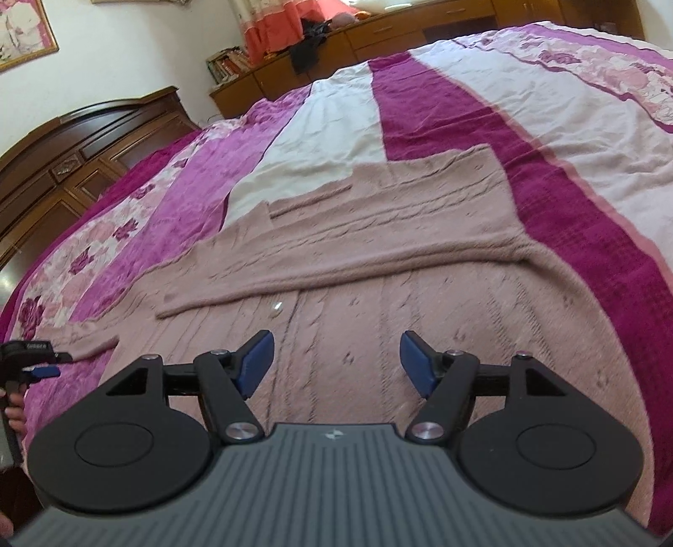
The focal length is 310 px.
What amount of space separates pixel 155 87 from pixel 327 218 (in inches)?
80.17

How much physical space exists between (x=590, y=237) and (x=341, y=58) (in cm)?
228.3

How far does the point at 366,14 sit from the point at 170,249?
2.23 metres

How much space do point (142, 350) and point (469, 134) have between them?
0.49 metres

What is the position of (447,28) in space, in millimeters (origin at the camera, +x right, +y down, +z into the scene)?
(796, -1680, 1662)

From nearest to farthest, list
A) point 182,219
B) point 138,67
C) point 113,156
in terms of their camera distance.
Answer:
point 182,219, point 113,156, point 138,67

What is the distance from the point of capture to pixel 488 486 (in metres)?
0.04

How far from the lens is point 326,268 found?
0.27 m

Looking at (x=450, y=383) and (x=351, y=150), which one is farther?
(x=351, y=150)

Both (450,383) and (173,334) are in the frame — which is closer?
(450,383)

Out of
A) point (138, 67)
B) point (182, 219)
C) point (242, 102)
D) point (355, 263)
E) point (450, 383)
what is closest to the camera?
point (450, 383)

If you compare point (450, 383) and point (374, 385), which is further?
point (374, 385)

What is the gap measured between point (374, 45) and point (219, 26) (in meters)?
1.40

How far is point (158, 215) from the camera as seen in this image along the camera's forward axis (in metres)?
0.64

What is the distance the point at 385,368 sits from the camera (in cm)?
17.7

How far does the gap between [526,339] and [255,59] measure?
2653 millimetres

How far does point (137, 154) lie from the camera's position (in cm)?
128.0

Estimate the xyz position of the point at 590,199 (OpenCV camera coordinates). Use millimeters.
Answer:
(214, -55, 196)

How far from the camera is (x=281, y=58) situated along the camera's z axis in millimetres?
1950

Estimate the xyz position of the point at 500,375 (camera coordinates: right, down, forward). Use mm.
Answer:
(49, 33, 80)

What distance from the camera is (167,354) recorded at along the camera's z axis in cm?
27.1

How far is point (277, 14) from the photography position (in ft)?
5.92

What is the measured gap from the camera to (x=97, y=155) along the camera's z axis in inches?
44.00
